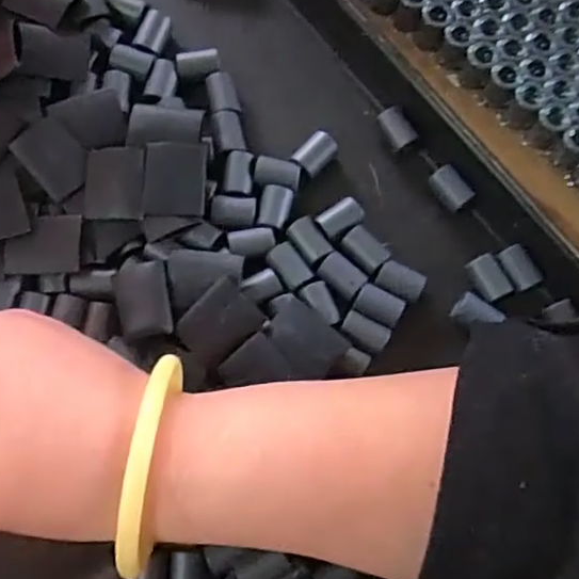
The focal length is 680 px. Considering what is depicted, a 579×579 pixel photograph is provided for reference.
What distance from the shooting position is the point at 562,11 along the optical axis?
1.038 feet

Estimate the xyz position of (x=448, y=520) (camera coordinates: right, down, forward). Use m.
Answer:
(0.046, 0.067, 0.200)

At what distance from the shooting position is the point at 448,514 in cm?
20.0

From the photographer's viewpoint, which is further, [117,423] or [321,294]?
[321,294]

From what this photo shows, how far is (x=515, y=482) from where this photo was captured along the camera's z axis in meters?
0.20

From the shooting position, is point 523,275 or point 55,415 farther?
point 523,275

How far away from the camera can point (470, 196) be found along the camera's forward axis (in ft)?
1.00

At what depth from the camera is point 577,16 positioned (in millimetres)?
316

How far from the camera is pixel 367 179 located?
0.32 metres

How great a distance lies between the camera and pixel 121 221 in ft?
0.96

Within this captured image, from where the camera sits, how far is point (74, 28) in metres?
0.31

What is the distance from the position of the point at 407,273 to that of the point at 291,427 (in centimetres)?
10.9

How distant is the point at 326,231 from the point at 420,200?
0.172 feet

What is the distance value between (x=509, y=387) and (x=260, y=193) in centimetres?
14.2

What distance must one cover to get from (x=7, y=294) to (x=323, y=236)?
13.7cm

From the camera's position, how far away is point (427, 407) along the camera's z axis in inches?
8.53

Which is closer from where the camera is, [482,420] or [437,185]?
[482,420]

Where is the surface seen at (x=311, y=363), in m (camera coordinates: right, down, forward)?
(0.009, 0.030, 0.276)

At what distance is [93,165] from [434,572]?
206 mm

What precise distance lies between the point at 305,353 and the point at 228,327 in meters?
0.03

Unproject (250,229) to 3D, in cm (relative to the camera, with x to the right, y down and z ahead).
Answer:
(-1.7, -2.6, 29.9)
